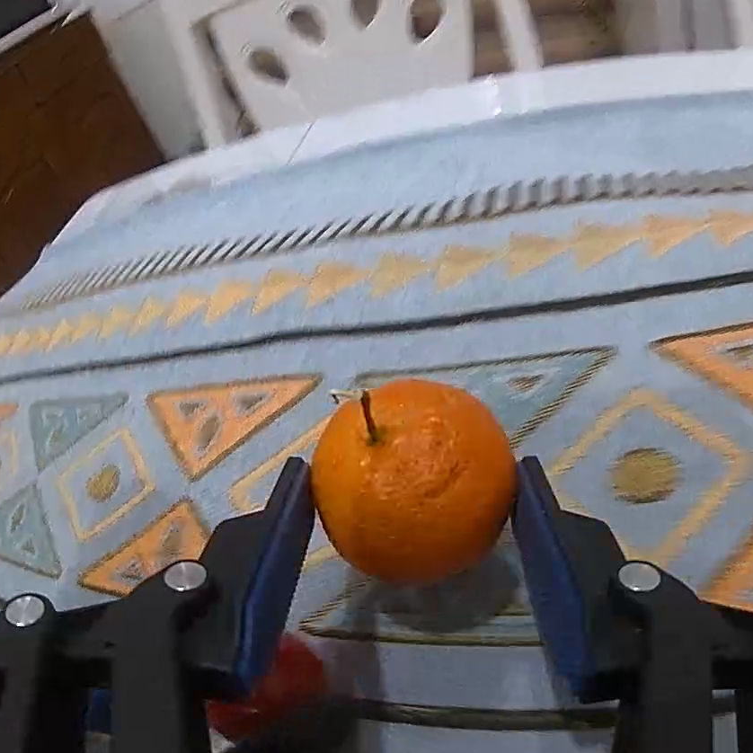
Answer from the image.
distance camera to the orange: 10 cm
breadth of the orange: 4 cm
